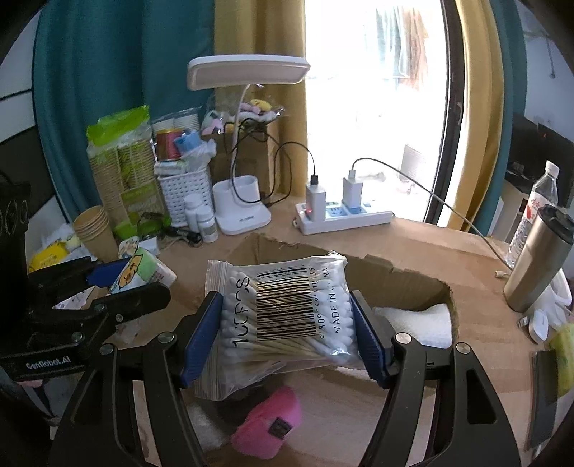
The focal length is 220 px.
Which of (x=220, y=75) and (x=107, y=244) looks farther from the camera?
(x=107, y=244)

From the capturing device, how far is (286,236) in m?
0.398

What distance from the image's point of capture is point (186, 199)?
372 millimetres

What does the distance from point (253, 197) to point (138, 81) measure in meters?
0.499

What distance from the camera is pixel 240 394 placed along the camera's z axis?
0.156m

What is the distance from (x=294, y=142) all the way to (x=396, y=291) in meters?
0.405

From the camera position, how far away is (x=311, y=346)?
0.087 metres

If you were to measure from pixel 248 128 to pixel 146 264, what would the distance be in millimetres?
394

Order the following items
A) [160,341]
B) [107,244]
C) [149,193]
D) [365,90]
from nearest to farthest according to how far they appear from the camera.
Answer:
[160,341] → [107,244] → [149,193] → [365,90]

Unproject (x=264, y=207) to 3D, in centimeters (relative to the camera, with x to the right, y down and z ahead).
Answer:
(-4.0, -5.9, 46.1)

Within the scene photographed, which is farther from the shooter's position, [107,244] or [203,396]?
[107,244]

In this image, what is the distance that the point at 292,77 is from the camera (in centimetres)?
24.0

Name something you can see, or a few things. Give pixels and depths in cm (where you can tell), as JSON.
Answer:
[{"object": "cardboard box", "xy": [394, 283], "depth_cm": 22.4}, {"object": "white basket", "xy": [183, 194], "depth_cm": 39.2}, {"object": "power strip", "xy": [344, 215], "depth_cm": 39.5}, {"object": "desk lamp", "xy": [244, 212], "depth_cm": 43.7}, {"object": "steel tumbler", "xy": [534, 266]}]

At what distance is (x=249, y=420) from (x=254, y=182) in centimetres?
38.9

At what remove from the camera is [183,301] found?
28.6cm

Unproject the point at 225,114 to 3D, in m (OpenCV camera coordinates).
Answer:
(-0.128, -0.267, 0.427)

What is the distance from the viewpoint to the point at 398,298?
23.1 cm

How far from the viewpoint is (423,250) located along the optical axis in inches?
13.42
